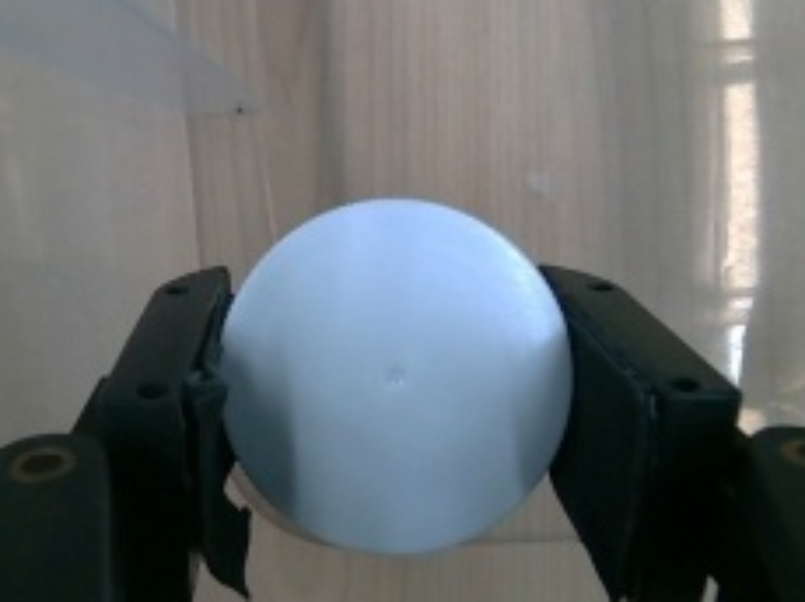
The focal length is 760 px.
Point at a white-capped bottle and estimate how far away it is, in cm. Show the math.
Position in the image: (393, 393)
Endpoints: (397, 201), (397, 554)
Size in the image = 554 - 201 = 353 px
Real size ≈ 3.8 cm
Distance from the camera = focal length · real size / size in the image = 760 · 3.8 / 353 = 8.2 cm
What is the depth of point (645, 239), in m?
0.147
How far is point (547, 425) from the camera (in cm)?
8.2
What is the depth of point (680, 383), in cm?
7.1
